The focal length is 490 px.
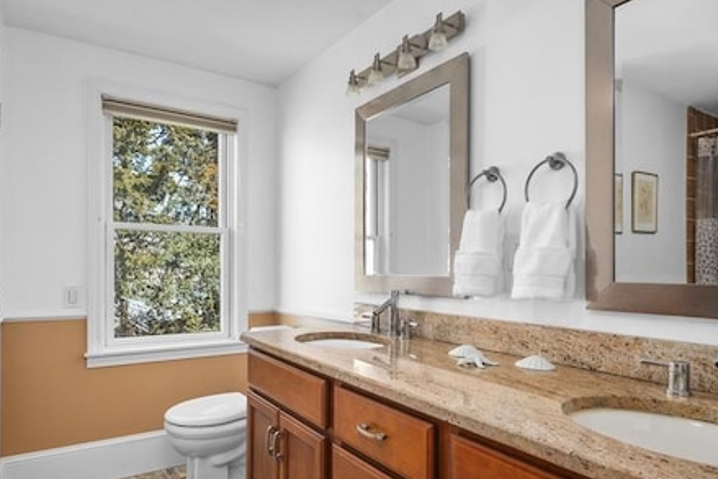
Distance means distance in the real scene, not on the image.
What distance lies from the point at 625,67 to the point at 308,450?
146 centimetres

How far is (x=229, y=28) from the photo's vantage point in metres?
2.58

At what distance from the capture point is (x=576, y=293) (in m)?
1.42

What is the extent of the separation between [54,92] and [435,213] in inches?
84.5

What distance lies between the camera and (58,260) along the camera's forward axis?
8.67 feet

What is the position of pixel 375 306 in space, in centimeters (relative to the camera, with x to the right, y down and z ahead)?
(8, 32, 230)

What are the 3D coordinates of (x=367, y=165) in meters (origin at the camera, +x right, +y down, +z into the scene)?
(0.04, -0.35, 2.40)

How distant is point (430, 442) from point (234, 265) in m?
2.37

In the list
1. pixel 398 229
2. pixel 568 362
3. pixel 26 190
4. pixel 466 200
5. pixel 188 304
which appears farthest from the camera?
pixel 188 304

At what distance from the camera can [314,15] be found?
2.44 meters

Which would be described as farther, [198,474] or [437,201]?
[198,474]

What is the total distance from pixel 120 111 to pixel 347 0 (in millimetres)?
1454

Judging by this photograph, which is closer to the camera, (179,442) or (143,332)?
(179,442)

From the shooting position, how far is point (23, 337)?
2.53 meters

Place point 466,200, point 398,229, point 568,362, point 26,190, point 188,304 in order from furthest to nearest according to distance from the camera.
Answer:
point 188,304
point 26,190
point 398,229
point 466,200
point 568,362

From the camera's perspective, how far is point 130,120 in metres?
2.94

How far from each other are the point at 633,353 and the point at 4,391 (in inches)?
112

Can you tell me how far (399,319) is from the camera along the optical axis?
6.75ft

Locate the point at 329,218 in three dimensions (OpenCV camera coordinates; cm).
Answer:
(-16, -11, 271)

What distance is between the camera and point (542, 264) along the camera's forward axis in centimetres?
140

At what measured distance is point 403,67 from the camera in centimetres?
209

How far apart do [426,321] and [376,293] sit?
1.29ft

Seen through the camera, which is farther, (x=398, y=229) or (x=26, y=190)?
(x=26, y=190)
